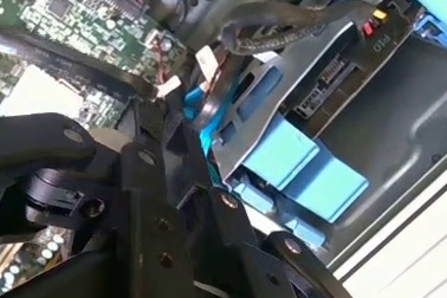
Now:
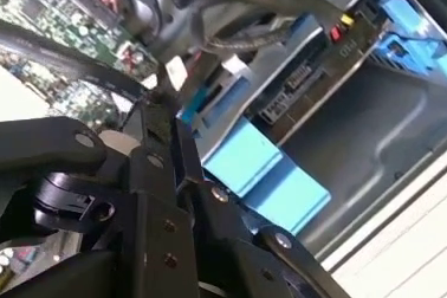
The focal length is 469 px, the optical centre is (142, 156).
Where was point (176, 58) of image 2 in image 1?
[206, 48]
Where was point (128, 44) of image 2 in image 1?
[155, 32]
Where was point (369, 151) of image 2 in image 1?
[405, 132]
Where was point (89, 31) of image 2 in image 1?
[116, 23]
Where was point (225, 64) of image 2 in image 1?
[256, 55]
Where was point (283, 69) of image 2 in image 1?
[316, 63]
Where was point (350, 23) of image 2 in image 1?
[383, 17]
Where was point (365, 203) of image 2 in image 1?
[403, 187]
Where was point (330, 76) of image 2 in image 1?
[363, 70]
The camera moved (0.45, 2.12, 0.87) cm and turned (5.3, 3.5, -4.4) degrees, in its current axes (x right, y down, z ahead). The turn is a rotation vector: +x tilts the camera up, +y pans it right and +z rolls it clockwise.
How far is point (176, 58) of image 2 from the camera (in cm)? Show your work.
Match in image 1: (206, 48)
Lens distortion: small
Corrected for the turn = (206, 48) rotated by (-5.3, -3.5, 4.4) degrees = (182, 97)
Parallax in y = 97 − 58 = 39 px
Pixels from centre = 97 − 156 = -59 px
Depth = (focal length × move down − pixels from centre × move ahead) ÷ parallax = (469 × 2.12 − (-59) × 0.87) ÷ 39 = (994.28 − (-51.33)) ÷ 39 = 1045.61 ÷ 39 = 26.8 cm
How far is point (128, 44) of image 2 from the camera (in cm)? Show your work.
Match in image 1: (155, 32)
Lens distortion: small
Corrected for the turn = (155, 32) rotated by (-5.3, -3.5, 4.4) degrees = (134, 78)
Parallax in y = 78 − 44 = 34 px
Pixels from centre = 78 − 156 = -78 px
Depth = (focal length × move down − pixels from centre × move ahead) ÷ parallax = (469 × 2.12 − (-78) × 0.87) ÷ 34 = (994.28 − (-67.86)) ÷ 34 = 1062.14 ÷ 34 = 31.2 cm
